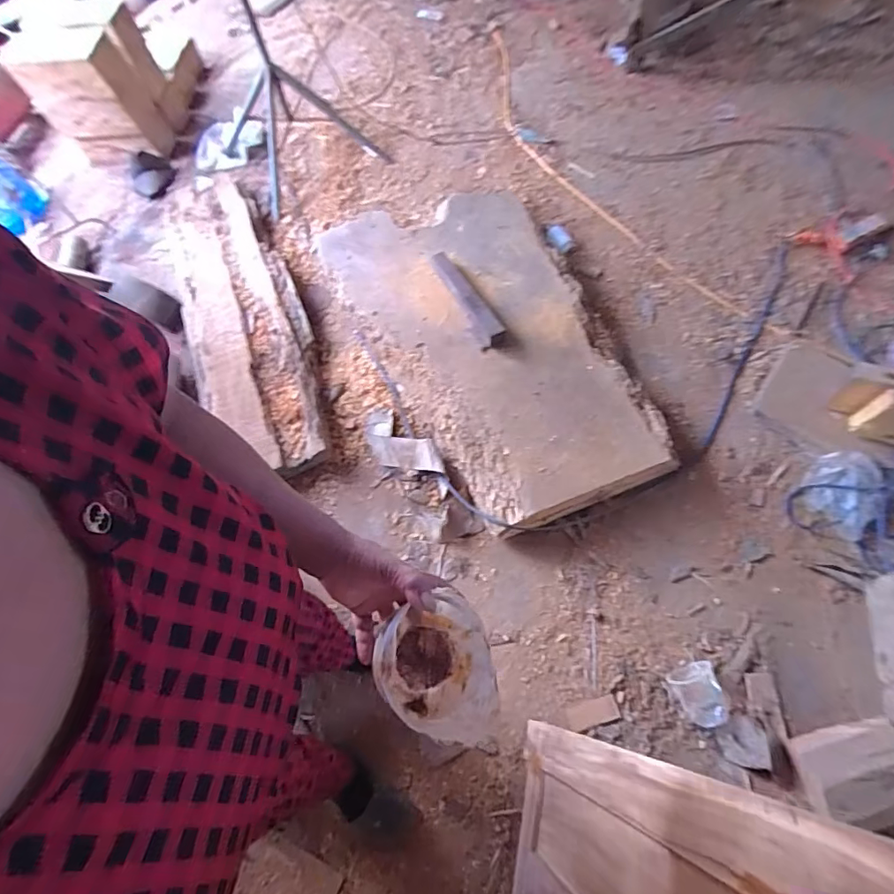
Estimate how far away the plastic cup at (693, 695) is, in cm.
104.9
